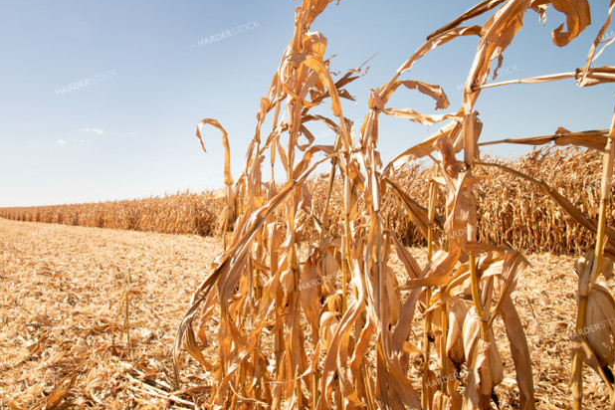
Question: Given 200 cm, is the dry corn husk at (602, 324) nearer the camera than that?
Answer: Yep.

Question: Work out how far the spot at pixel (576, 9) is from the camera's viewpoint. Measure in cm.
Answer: 118.1 cm.

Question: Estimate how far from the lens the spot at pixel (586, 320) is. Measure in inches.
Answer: 44.5 in.

